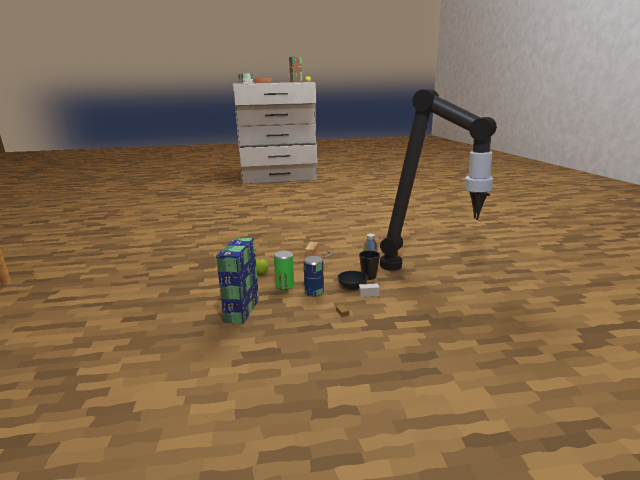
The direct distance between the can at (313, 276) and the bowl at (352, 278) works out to 0.19 m.
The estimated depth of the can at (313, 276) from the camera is 1.31 m.
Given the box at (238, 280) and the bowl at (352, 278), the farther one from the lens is the bowl.
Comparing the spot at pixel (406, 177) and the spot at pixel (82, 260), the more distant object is the spot at pixel (82, 260).
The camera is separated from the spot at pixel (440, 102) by 1.26 m.
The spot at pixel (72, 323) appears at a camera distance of 1.22 m.
